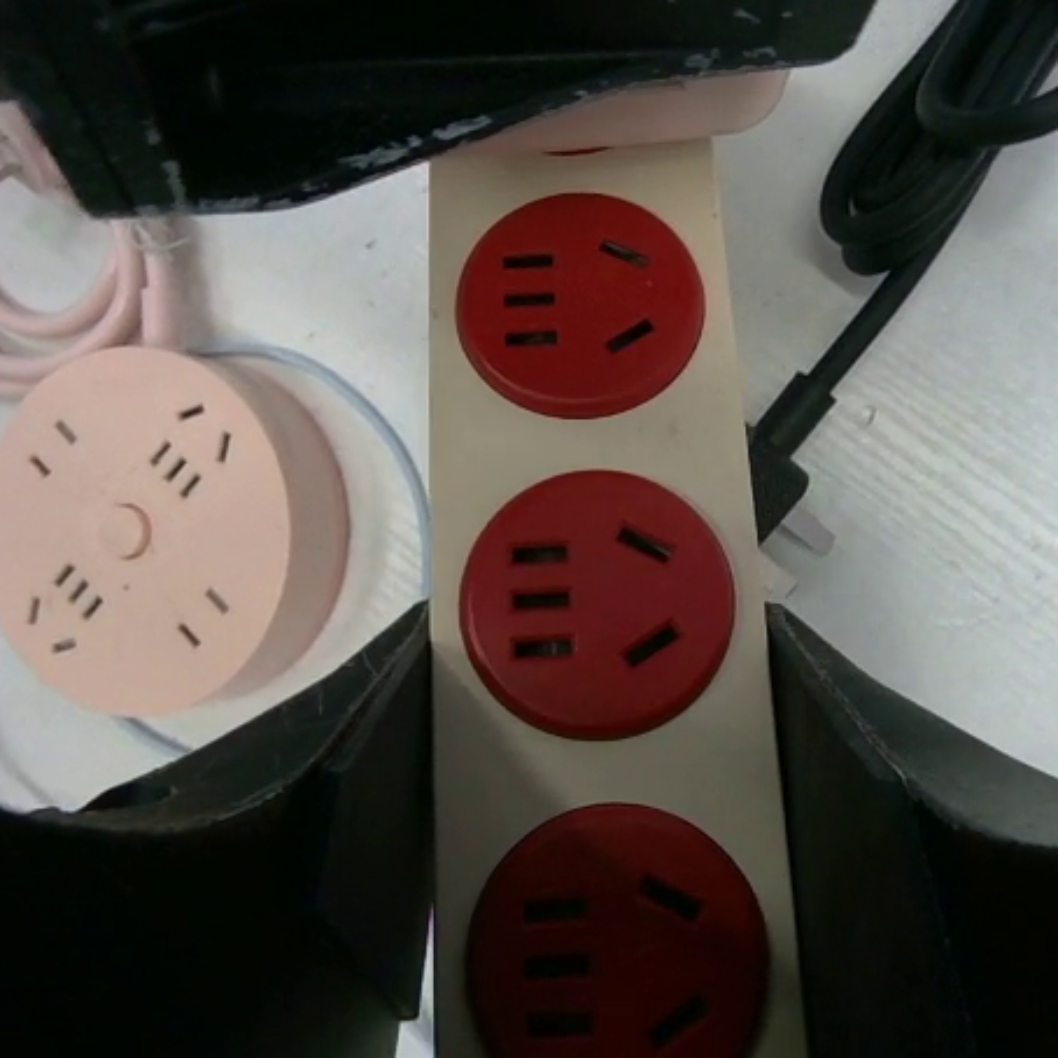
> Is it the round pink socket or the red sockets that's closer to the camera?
The red sockets
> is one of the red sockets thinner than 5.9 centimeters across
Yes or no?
Yes
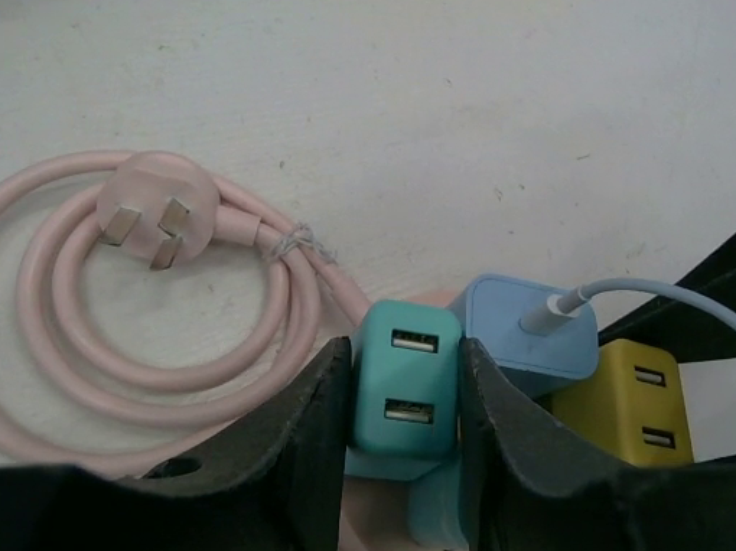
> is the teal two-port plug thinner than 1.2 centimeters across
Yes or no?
No
